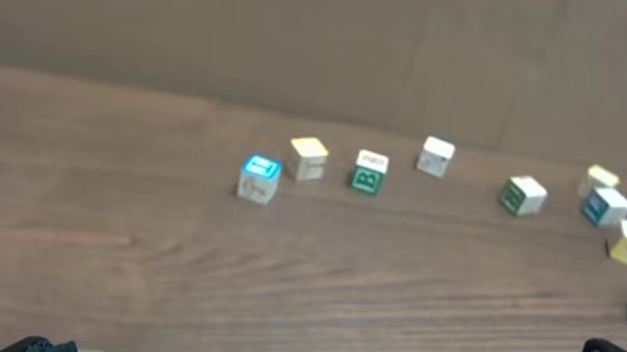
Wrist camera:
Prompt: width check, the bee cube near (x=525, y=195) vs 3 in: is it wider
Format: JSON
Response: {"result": false}

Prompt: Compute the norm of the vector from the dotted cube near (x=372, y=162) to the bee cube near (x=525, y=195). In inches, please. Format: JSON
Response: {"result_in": 6.5}

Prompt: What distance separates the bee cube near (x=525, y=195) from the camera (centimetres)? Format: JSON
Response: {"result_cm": 52.3}

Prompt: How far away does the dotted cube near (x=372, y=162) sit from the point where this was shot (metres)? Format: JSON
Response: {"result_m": 0.508}

